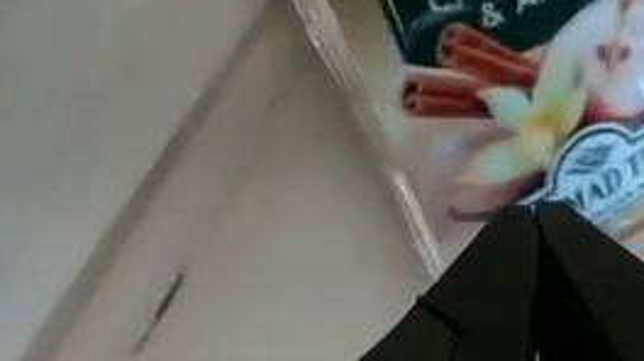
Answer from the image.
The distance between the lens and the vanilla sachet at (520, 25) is 11.1 centimeters.
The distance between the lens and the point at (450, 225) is 12.3 centimeters.
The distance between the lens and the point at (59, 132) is 10.4 centimeters.
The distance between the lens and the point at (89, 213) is 10.9 centimeters.
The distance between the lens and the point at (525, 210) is 10.1 centimeters.
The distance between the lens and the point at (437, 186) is 11.9 centimeters.
